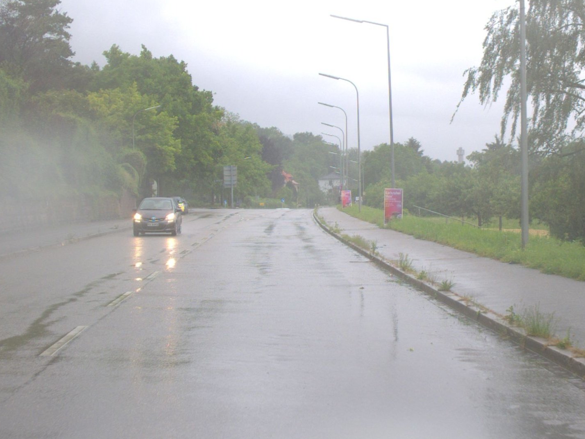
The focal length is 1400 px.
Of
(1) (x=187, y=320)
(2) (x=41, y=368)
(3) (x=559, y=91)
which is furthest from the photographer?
(3) (x=559, y=91)

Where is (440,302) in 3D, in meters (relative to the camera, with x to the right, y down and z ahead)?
(2.10, 1.17, 19.93)

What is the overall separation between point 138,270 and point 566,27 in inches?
977

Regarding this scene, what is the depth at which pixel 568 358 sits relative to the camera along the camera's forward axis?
1286 cm

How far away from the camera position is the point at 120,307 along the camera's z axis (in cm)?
1849

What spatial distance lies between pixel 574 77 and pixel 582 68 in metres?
0.39

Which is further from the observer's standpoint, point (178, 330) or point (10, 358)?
point (178, 330)

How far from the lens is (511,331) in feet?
50.0

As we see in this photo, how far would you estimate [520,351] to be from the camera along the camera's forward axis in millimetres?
15202

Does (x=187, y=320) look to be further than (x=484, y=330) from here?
Yes

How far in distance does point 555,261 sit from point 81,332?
11.7 m

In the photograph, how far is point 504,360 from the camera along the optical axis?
12885 millimetres

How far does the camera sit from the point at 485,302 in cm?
1836

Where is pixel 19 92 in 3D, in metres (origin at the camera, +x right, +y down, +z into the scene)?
(-11.34, -5.21, 58.09)

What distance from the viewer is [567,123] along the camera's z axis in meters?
50.7

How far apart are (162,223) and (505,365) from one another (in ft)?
142

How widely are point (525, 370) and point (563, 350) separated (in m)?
0.76

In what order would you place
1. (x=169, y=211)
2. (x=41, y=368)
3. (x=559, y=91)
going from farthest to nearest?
1. (x=169, y=211)
2. (x=559, y=91)
3. (x=41, y=368)

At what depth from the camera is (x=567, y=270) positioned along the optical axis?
2343cm

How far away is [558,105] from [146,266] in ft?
84.1

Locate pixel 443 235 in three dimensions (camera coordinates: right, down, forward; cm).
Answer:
(442, 47, 4118)

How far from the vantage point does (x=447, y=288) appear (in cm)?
2130
